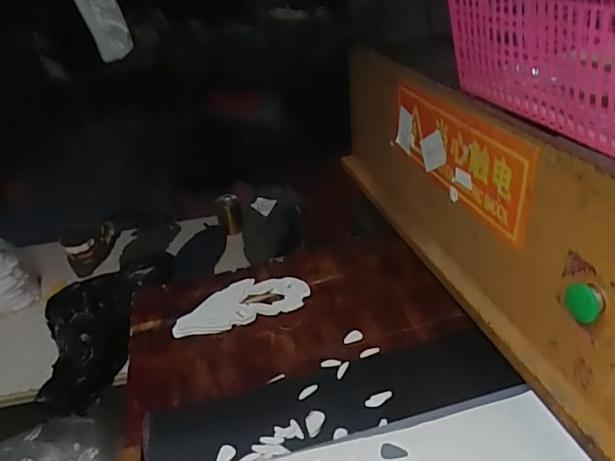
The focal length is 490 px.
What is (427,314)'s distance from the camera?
795 millimetres

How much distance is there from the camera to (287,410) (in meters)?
0.667

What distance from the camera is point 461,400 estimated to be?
621 mm

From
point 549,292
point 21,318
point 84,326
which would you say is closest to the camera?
point 549,292

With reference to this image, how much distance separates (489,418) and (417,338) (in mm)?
181

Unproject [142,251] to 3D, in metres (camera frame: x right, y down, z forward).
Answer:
(-0.454, 0.057, 1.332)

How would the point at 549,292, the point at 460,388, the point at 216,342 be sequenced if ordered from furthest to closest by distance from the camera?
the point at 216,342
the point at 460,388
the point at 549,292

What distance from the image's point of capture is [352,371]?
2.343 feet

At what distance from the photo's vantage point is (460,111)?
2.045ft

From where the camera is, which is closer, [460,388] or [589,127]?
[589,127]

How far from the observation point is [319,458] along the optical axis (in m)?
0.576

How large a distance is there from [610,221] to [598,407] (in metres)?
0.202

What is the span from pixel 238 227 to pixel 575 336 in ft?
3.188

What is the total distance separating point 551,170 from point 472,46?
20.4 cm

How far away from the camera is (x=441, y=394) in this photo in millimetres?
642

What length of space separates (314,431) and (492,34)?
54.0cm

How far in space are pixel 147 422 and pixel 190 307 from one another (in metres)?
0.246

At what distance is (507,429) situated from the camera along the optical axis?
1.894 ft

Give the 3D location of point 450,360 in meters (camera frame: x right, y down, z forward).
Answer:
(0.205, 0.187, 0.696)

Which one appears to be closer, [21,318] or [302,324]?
[302,324]

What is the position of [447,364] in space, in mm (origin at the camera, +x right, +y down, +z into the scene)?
(199, 191, 688)

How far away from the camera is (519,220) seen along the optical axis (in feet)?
1.846

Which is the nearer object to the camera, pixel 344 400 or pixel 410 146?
pixel 344 400
